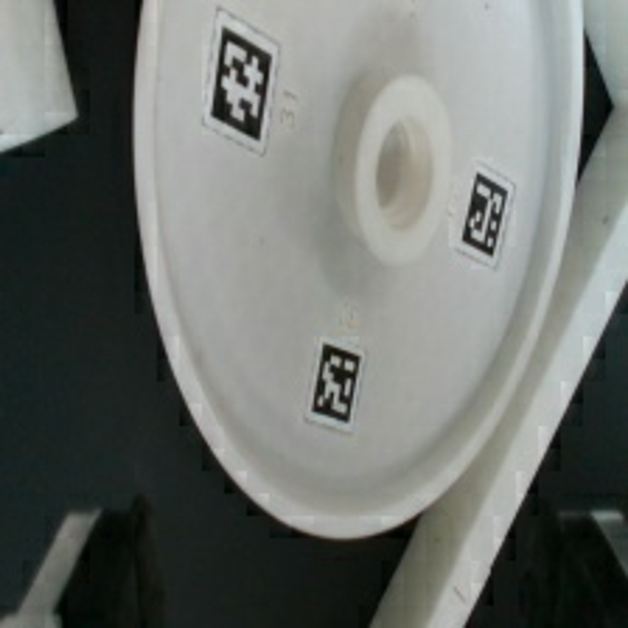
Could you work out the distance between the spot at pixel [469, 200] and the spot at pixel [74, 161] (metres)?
Roughly 0.175 metres.
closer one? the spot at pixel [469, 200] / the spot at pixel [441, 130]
The spot at pixel [441, 130].
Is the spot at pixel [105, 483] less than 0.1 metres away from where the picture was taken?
Nope.
